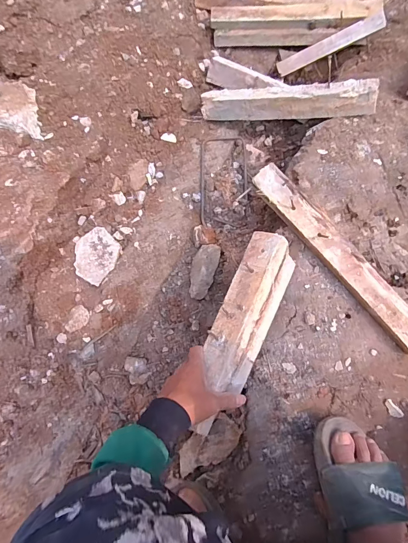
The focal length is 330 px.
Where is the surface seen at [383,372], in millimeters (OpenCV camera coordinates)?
(306, 173, 562)

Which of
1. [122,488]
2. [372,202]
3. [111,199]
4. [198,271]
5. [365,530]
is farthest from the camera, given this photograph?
[111,199]

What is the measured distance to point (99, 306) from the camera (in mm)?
760

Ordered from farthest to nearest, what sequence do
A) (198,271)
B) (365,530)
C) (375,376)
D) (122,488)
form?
(198,271) → (375,376) → (365,530) → (122,488)

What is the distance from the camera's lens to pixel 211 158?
2.760 ft

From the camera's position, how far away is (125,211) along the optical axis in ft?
2.67

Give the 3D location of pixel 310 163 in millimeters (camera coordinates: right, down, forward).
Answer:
(211, -215, 653)

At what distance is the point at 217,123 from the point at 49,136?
408 millimetres

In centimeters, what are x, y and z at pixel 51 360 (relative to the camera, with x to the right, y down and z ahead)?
(-34.5, 20.2, 74.3)

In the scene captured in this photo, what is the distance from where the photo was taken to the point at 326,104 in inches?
27.37

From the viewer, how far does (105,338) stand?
74.8 cm

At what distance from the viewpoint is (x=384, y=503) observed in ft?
1.48

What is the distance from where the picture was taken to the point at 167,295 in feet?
2.50

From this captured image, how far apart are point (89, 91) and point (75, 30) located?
0.593 feet

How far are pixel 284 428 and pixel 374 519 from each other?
0.519 feet

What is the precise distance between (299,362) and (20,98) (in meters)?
0.80

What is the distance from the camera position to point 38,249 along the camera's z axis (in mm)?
710

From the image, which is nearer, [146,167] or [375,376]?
[375,376]

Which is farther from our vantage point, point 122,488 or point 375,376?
point 375,376

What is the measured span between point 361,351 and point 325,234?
0.21 m

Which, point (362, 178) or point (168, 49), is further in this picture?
point (168, 49)

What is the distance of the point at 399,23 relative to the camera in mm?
871

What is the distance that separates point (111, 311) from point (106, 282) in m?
0.07
